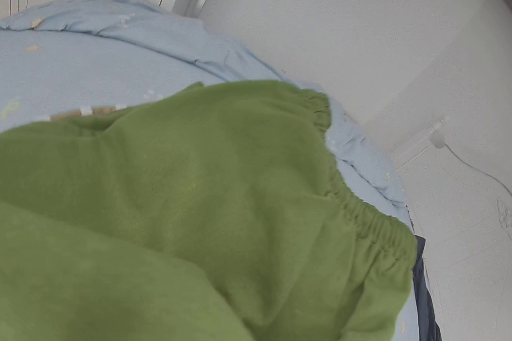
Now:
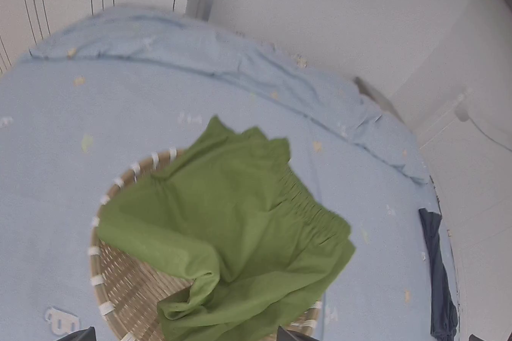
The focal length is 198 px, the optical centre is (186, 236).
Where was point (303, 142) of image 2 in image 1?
hidden
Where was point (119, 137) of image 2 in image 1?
[57, 103]
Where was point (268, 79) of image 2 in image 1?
[255, 77]
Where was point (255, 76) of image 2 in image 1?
[241, 71]
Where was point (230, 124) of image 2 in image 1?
hidden
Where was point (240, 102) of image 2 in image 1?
hidden
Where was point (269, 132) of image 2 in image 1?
hidden
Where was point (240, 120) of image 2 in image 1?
hidden
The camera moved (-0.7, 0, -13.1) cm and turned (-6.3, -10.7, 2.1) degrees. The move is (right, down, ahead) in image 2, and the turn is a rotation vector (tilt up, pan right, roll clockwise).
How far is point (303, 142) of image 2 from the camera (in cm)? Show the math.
Same point in image 1: hidden, so can't triangulate
Depth by eye ≈ 40.8 cm
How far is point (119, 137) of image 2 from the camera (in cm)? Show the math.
Same point in image 1: (57, 103)
Lens distortion: too large to triangulate
Depth by eye ≈ 32.4 cm
